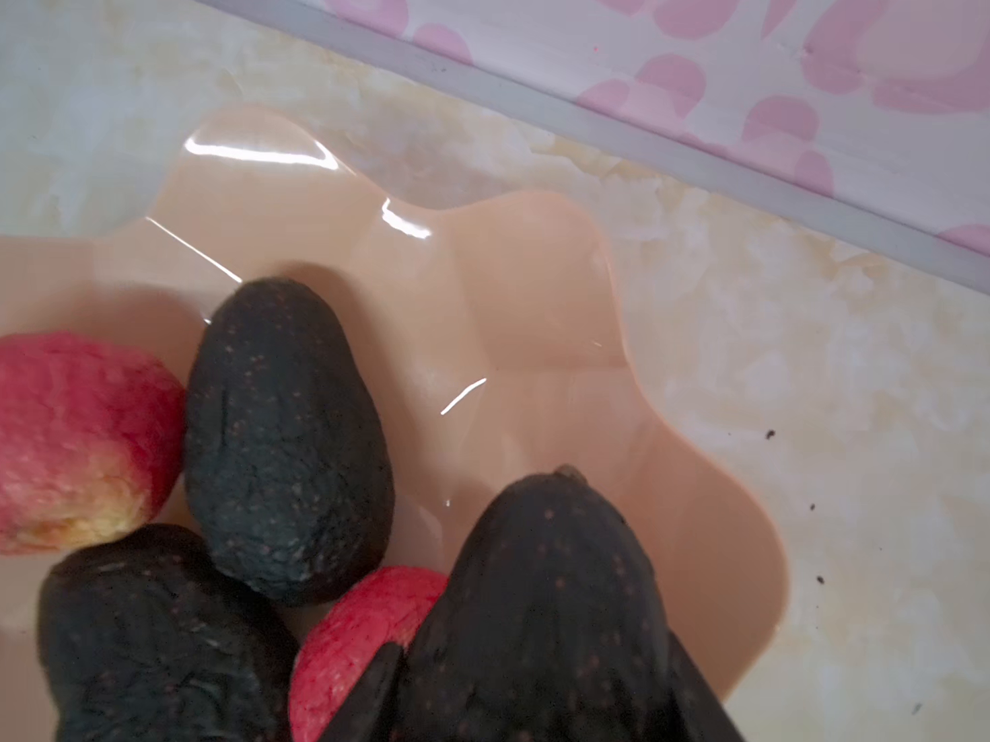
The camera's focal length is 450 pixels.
Q1. Relative to the gripper's current aim, how far over and up or down is the avocado at [287, 469]? In inches, please.
A1. left: 2.3 inches, up: 0.9 inches

Q2. If the hand keeps moving straight where it points, how far until the fingertips are level with the avocado at [287, 469]? In inches, please.
A2. 1.4 inches

